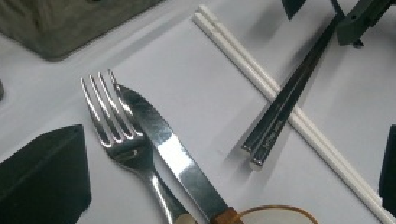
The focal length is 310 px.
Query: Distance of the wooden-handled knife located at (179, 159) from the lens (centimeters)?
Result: 17.0 centimeters.
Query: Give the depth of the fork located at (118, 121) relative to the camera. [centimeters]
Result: 18.3 centimeters.
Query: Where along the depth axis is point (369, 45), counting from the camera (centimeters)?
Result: 30.1 centimeters.
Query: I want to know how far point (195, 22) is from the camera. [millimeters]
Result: 282 millimeters.
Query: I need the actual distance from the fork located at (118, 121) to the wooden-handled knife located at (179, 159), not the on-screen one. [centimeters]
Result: 4.4 centimeters.
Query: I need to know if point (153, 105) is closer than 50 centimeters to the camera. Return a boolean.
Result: True
